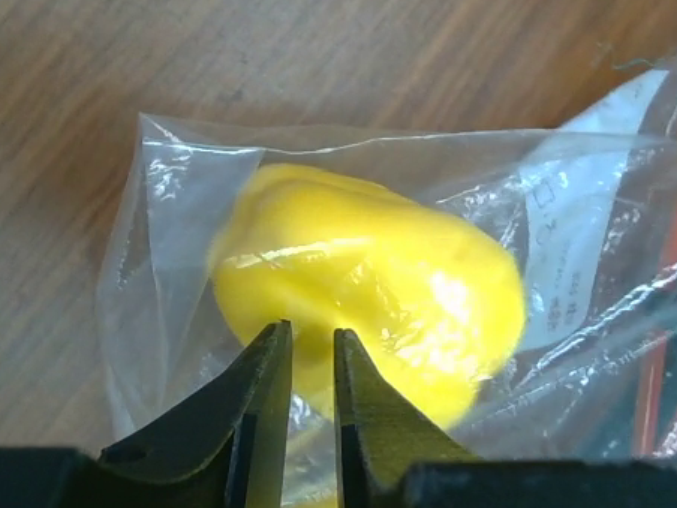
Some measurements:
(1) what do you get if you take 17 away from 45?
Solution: 45 minus 17 is 28.
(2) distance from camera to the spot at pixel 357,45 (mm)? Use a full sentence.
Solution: The distance between the camera and the spot at pixel 357,45 comes out to 194 mm.
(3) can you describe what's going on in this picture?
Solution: a smooth, rounded yellow lump sits inside a clear plastic bag on a brown wooden surface. two dark gripper fingers reach in from the bottom edge, and there's a whitish piece with faint printing towards the right.
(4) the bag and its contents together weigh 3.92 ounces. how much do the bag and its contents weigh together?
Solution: together they weigh 3.92 ounces.
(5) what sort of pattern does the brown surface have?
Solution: streaky wood grain
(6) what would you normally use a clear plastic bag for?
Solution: it's normally used to hold, store or protect things.
